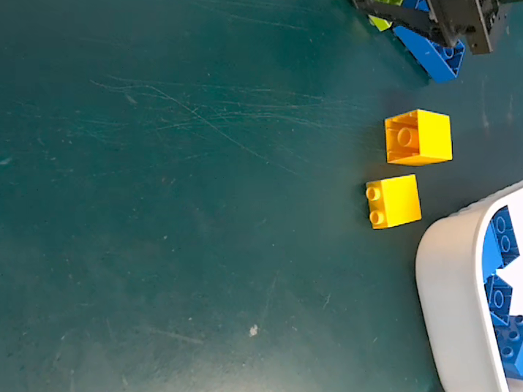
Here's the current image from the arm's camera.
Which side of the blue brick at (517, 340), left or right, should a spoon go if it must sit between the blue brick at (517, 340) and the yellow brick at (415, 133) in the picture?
left

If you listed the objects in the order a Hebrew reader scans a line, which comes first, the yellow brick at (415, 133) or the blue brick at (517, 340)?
the blue brick

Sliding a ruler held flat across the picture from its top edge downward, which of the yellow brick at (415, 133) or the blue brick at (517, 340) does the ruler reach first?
the yellow brick

